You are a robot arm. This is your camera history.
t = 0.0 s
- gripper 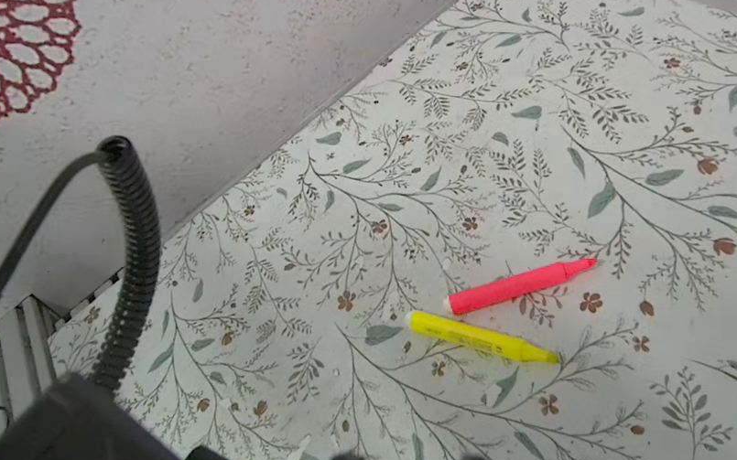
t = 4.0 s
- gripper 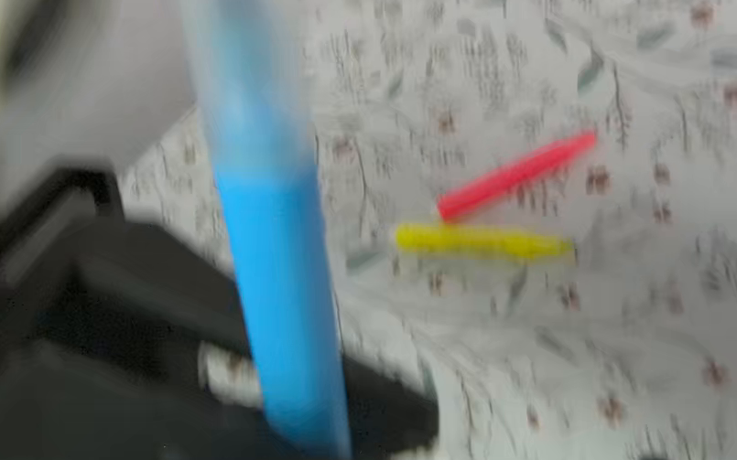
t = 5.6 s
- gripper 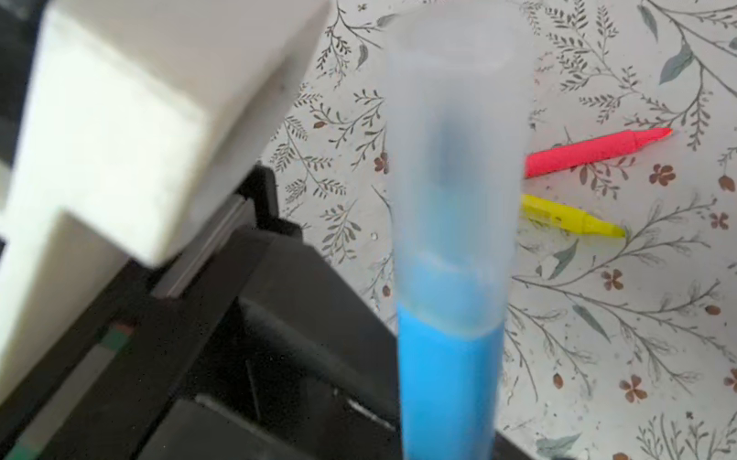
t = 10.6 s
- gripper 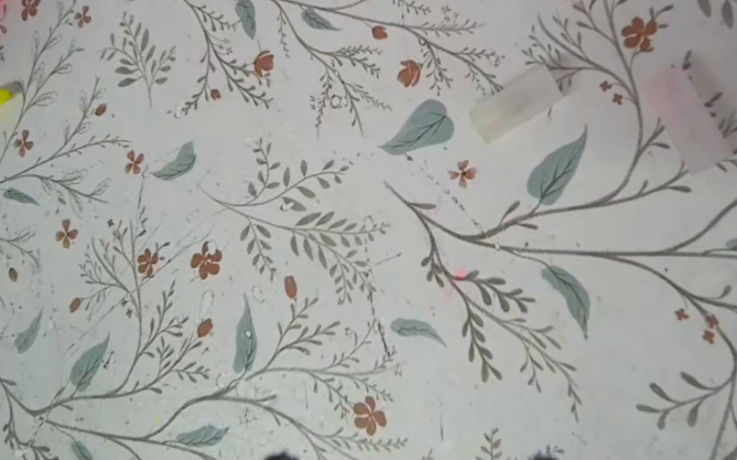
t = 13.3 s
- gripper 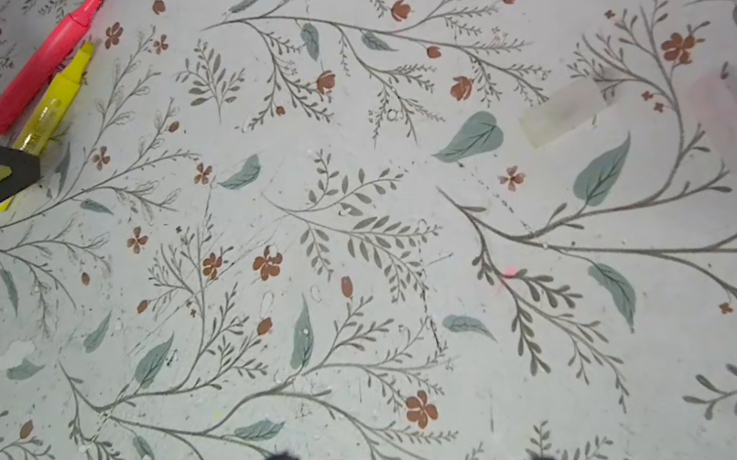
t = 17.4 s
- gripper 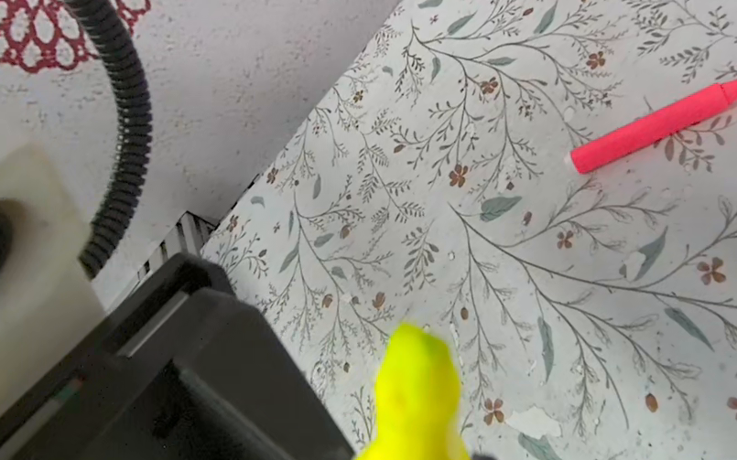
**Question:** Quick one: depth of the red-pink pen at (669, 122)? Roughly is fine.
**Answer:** Close to 34 centimetres.

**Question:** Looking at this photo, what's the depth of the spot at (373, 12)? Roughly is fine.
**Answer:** Roughly 70 centimetres.

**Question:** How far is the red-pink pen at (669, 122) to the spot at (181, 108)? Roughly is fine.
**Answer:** Best guess: 51 centimetres.

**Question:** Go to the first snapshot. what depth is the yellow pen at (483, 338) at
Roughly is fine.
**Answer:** Looks like 47 centimetres.

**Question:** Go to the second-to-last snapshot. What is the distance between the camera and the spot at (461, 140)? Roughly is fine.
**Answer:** Estimated at 28 centimetres.

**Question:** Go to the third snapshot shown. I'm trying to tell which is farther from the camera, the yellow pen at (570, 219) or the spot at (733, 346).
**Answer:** The yellow pen at (570, 219) is farther.

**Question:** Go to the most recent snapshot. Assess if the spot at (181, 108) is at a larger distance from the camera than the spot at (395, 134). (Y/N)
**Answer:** Y

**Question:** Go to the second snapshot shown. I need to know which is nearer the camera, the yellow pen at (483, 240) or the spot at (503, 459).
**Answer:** The spot at (503, 459) is closer.

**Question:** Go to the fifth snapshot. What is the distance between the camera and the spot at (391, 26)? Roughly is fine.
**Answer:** Maybe 31 centimetres.

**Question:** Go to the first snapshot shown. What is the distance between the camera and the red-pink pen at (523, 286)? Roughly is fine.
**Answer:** That's 48 centimetres.

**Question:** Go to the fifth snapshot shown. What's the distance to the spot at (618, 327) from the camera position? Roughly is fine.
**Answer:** Roughly 24 centimetres from the viewpoint.

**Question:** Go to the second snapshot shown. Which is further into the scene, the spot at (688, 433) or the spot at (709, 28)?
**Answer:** That would be the spot at (709, 28).

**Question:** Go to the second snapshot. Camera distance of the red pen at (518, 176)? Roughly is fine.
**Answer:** 41 centimetres from the camera.

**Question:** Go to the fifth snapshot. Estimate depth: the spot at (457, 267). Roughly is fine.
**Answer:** Maybe 28 centimetres.

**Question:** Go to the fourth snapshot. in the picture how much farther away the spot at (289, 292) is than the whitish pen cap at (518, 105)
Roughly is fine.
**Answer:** Around 5 centimetres, I think.

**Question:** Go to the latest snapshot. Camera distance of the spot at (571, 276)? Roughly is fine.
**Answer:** 36 centimetres or so.

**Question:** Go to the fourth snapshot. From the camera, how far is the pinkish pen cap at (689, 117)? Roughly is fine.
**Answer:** Depth: 21 centimetres.

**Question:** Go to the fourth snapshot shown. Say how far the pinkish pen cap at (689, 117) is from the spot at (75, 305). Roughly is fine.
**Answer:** It comes to 31 centimetres.

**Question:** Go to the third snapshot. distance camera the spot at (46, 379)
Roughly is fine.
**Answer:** About 12 centimetres.

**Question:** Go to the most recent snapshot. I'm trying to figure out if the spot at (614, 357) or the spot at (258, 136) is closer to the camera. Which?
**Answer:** The spot at (614, 357) sits closer.

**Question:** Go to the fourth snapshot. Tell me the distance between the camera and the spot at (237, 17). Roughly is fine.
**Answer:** 31 centimetres from the camera.

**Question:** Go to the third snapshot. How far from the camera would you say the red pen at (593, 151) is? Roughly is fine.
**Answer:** Looks like 42 centimetres.

